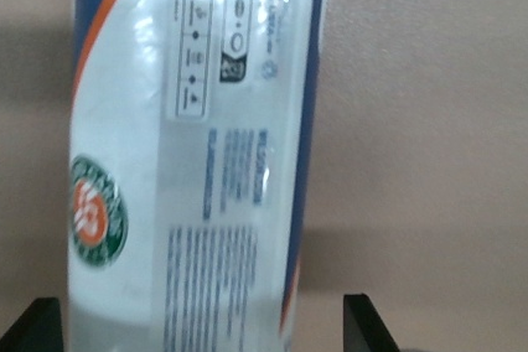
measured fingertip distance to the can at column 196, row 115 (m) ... 0.085
